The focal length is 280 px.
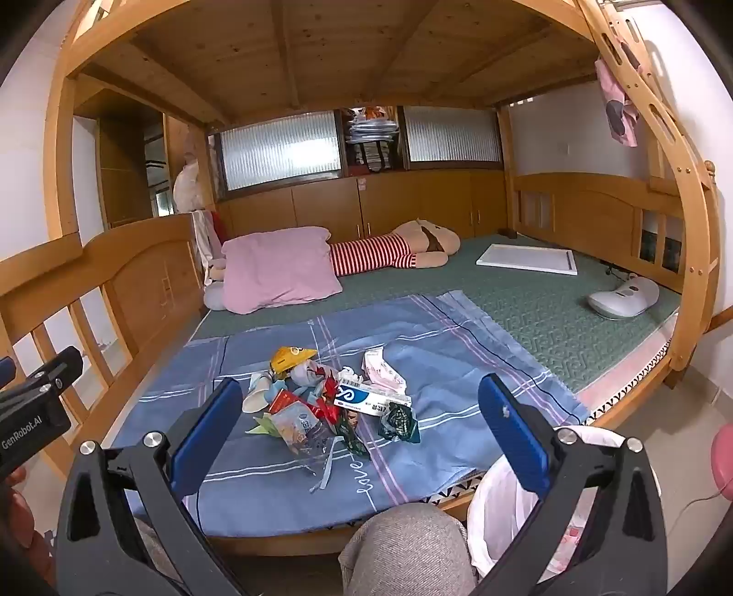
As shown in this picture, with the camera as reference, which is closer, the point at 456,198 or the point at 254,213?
the point at 254,213

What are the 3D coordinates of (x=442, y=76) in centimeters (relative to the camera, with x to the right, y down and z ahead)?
(40.2, -112.2, 106.7)

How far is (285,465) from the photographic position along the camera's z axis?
40.4 centimetres

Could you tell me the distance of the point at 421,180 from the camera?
160.9cm

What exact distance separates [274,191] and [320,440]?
4.661ft

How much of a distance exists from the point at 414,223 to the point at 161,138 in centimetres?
414.2

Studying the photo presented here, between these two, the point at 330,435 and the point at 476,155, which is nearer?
the point at 330,435

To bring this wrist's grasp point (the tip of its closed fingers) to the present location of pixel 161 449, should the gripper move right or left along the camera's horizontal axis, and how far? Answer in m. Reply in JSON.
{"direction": "left", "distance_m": 0.058}

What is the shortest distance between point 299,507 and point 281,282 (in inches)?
34.80

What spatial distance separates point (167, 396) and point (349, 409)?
0.51 meters

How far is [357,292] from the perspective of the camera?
44.19 inches

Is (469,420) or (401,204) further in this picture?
(401,204)

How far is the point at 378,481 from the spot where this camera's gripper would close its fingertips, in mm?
334

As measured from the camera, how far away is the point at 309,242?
125.5 cm

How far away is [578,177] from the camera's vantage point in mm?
1052

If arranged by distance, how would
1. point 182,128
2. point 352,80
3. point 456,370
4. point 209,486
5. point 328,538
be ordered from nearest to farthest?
point 328,538 → point 209,486 → point 456,370 → point 352,80 → point 182,128

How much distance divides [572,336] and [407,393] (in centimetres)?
49.0

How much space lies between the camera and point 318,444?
1.470ft

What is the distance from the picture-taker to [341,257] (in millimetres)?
1314

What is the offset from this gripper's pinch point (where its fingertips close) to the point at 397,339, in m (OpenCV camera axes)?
(0.090, 0.075, 0.612)

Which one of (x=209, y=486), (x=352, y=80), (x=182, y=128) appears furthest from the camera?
(x=182, y=128)

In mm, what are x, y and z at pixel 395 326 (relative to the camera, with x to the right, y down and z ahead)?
(90, 83, 809)

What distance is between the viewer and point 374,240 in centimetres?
139.7

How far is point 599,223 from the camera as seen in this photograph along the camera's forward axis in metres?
1.00

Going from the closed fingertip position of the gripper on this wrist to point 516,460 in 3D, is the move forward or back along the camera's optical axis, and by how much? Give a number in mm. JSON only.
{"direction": "back", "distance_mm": 59}

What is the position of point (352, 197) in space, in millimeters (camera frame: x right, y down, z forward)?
(-65, -585, 1579)

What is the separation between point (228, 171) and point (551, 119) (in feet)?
6.51
